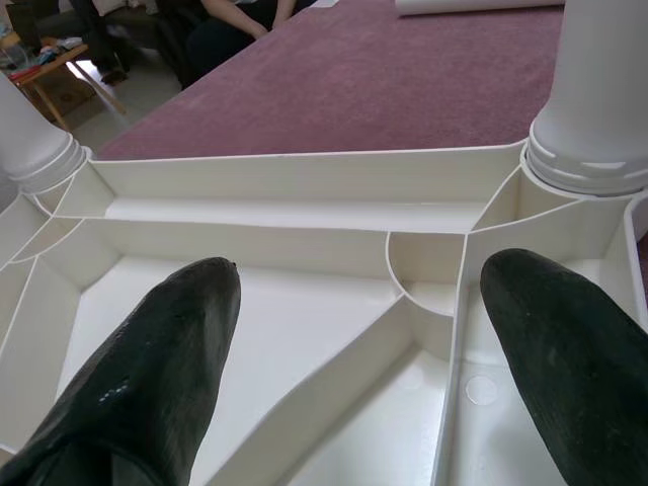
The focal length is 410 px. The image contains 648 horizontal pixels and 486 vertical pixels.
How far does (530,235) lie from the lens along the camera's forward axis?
0.16 meters

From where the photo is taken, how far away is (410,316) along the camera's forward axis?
0.16 m

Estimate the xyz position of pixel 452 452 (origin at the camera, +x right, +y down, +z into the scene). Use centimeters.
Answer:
(3.8, 6.7, 12.8)

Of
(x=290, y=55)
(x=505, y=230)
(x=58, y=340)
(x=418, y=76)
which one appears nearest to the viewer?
(x=505, y=230)

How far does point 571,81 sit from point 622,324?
114 mm

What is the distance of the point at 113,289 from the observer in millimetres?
252

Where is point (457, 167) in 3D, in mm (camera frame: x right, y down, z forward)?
(62, -34, 201)

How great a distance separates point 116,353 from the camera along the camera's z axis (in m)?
0.06

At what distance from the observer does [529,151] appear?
17.3 centimetres

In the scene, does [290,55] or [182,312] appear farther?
[290,55]

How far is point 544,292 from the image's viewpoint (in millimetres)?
77

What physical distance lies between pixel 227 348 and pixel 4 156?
0.30 meters

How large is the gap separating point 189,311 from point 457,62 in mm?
350

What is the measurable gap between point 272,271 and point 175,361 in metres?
0.16

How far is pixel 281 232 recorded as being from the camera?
7.80 inches

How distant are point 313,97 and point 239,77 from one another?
0.13 meters

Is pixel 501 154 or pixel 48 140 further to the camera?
pixel 48 140

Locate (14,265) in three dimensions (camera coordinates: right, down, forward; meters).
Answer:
(-0.190, 0.017, 0.247)

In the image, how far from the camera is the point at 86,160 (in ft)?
1.02

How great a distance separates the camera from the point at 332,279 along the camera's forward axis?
204 millimetres

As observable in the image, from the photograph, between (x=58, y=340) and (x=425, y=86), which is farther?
(x=425, y=86)

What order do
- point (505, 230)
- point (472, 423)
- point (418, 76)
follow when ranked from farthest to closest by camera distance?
point (418, 76) → point (505, 230) → point (472, 423)

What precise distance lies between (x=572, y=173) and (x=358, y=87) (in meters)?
0.25
